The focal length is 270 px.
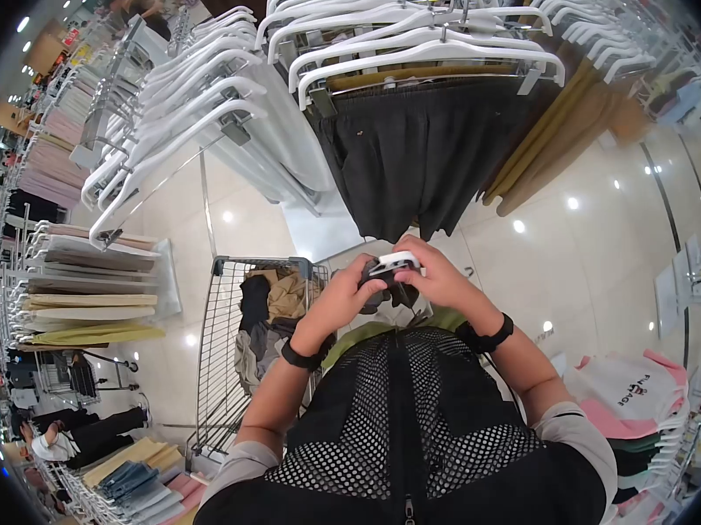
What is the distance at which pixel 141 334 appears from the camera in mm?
1630

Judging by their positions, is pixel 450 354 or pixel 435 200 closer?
pixel 450 354

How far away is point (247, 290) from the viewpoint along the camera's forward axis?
3.360 ft

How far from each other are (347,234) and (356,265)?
1081mm

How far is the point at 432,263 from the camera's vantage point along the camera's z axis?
0.41 meters

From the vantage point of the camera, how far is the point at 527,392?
36.8cm

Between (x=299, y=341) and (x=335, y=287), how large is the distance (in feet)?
0.34

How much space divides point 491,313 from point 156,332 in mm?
2109

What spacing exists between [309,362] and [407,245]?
0.25 metres

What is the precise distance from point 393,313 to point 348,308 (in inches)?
45.16

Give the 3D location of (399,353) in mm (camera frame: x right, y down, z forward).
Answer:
(75, 141, 395)

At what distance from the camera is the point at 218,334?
2.882 ft

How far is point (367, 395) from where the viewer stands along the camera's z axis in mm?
322

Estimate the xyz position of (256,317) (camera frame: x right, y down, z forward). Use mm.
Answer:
(-366, 216, 997)

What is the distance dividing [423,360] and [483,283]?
1.30 m

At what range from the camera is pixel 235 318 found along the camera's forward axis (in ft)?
3.24

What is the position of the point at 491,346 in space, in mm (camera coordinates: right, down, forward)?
(242, 147, 404)

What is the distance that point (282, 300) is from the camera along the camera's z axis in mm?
991

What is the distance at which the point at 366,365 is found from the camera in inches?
15.36
